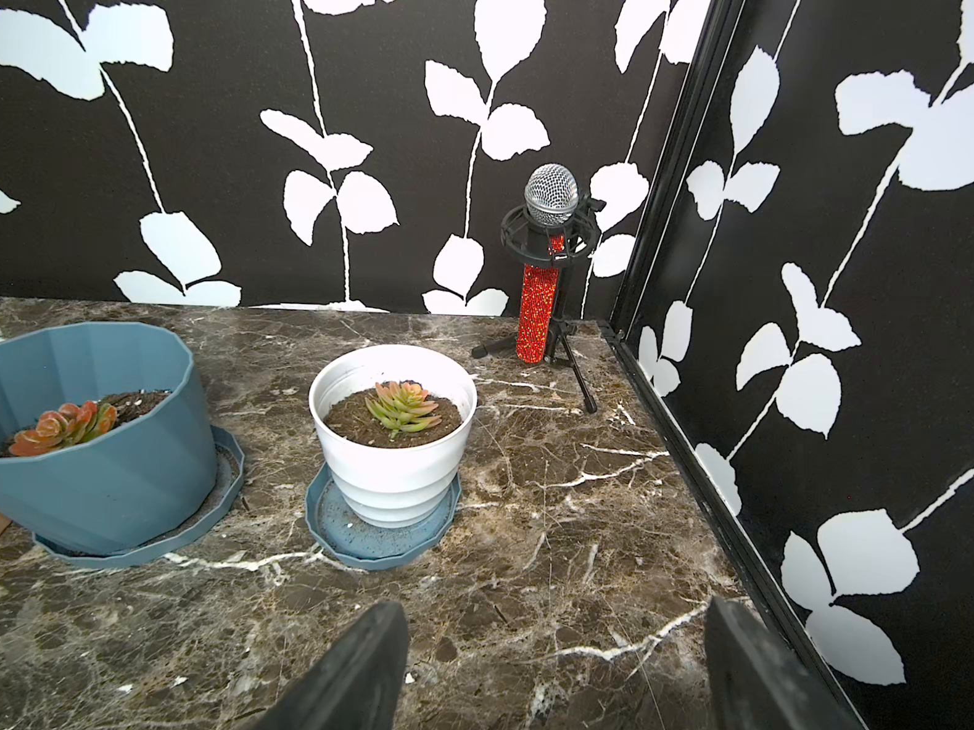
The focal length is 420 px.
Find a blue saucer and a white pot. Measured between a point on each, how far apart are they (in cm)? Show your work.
Blue saucer: at (372, 548), depth: about 36.6 cm
White pot: at (393, 484), depth: about 32.1 cm
Offset across the image: about 7.2 cm
Depth offset = 36.6 - 32.1 = 4.5 cm
Distance = sqrt(offset across the image^2 + depth offset^2) = sqrt(7.2^2 + 4.5^2) = 8.5 cm
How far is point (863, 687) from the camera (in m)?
0.39
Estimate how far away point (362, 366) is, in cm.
37.0
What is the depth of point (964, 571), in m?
0.32
